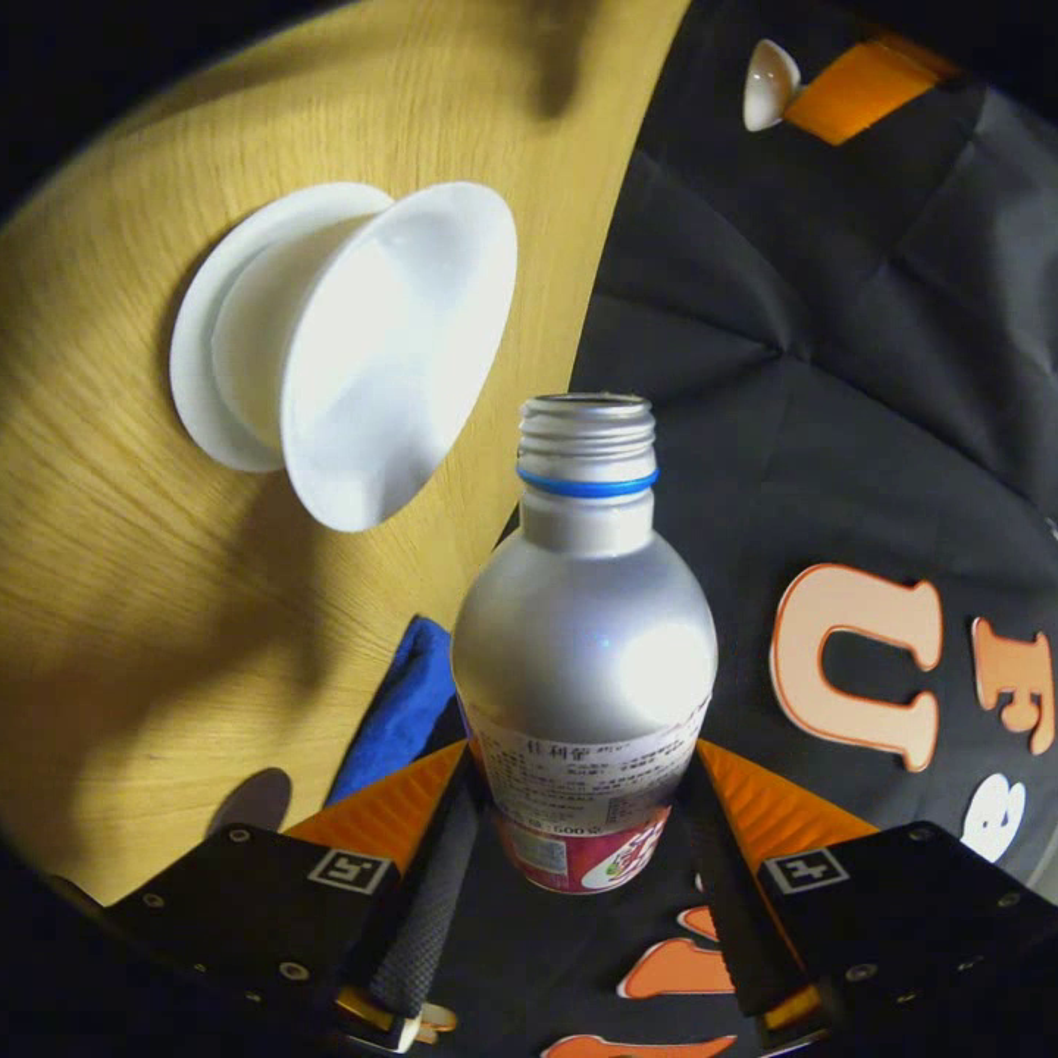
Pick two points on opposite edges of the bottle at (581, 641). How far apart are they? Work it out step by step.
Physical size ≈ 5.5 cm
Edges: (452, 670), (709, 613)
Apparent size = √((709 - 452)² + (670 - 613)²) = 263 px
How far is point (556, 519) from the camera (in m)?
0.087
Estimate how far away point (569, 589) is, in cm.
8.6
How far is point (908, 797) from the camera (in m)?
0.451
